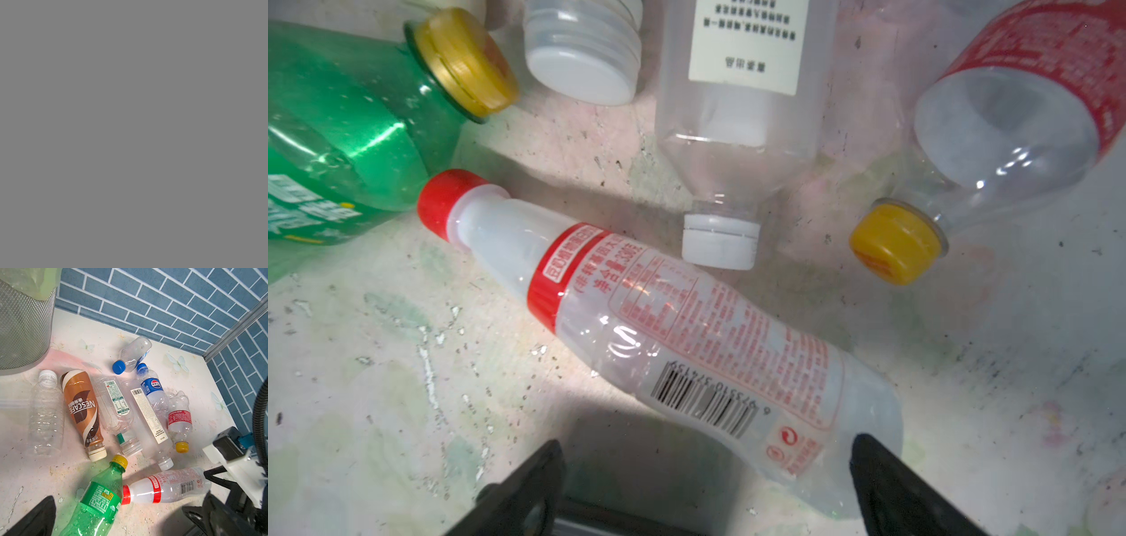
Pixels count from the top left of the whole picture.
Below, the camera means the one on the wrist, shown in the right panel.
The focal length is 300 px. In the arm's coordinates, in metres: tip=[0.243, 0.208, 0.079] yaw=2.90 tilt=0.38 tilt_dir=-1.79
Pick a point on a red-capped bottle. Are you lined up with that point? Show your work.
Red-capped bottle: pixel (685, 334)
Where the gripper would land: (702, 427)
Gap right in the picture ≈ -0.005 m
Gap up in the picture ≈ 0.032 m
Picture right, in the arm's axes = (cos(yaw), sin(yaw)) = (cos(2.90), sin(2.90)) = (-0.971, 0.239)
Picture up, in the arm's axes = (-sin(yaw), cos(yaw)) = (-0.239, -0.971)
Move = gap right × picture right + gap up × picture up = -0.005 × (-0.971, 0.239) + 0.032 × (-0.239, -0.971) = (-0.003, -0.032) m
Target = tip + move = (0.243, 0.208) + (-0.003, -0.032) = (0.240, 0.176) m
Distance to move = √((-0.003)² + (-0.032)²) = 0.032 m
Lined up (within 0.02 m)? 0.032 ≥ 0.02, so no
